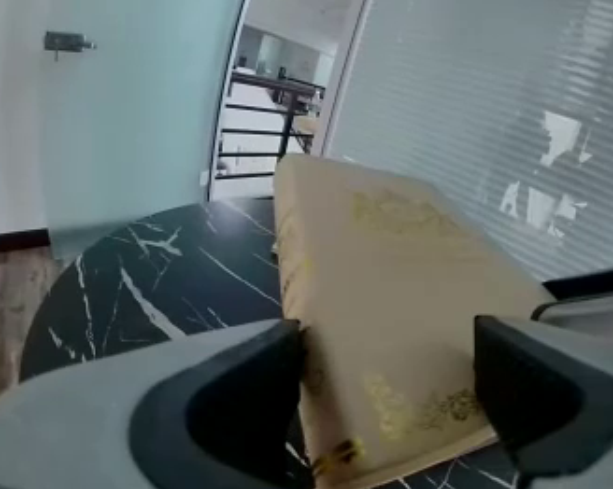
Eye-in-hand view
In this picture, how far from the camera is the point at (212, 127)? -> Depth: 158.4 centimetres.
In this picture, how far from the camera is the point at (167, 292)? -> Depth: 44.3 centimetres.
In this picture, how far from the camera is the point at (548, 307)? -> Depth: 10.0 centimetres.
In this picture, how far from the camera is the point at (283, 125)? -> Depth: 219.9 centimetres.
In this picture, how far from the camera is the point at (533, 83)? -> Depth: 41.8 centimetres.
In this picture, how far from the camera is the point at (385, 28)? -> Depth: 65.6 centimetres.
